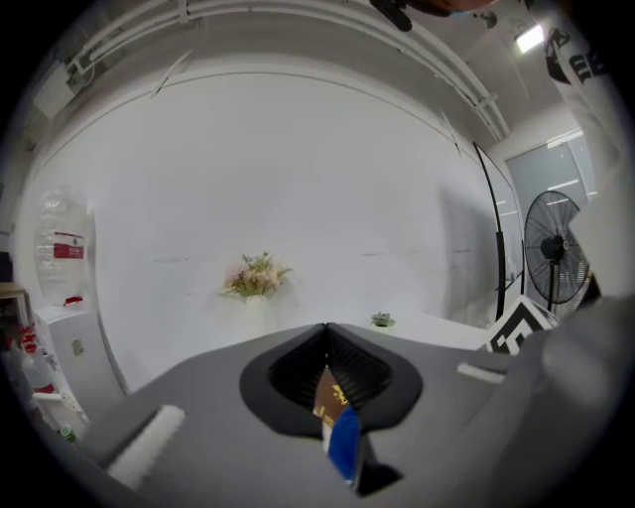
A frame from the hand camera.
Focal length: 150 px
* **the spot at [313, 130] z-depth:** 571 mm.
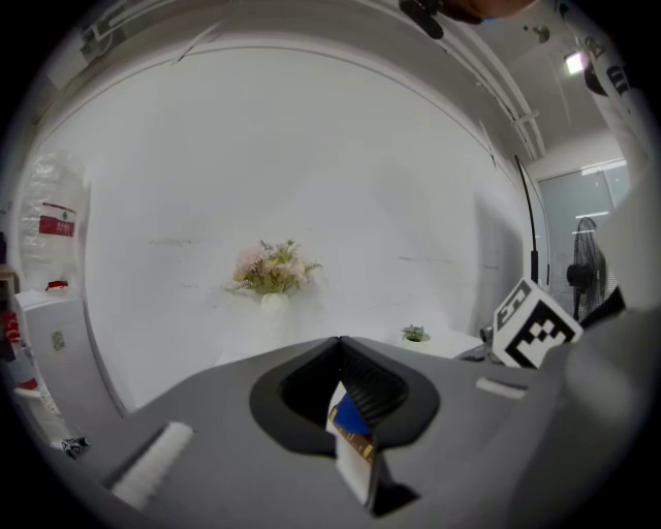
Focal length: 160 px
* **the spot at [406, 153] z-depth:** 539 mm.
